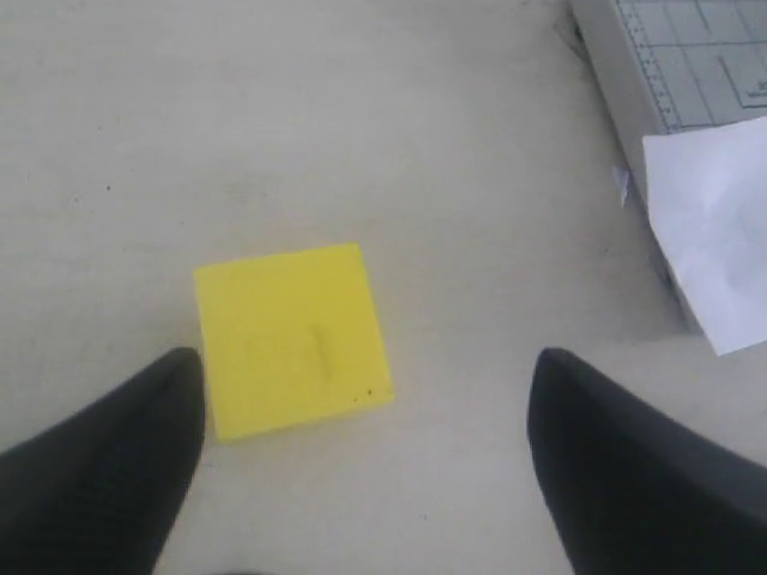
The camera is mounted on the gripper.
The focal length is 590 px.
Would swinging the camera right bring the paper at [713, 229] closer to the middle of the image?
Yes.
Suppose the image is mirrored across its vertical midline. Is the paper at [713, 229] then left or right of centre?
Left.
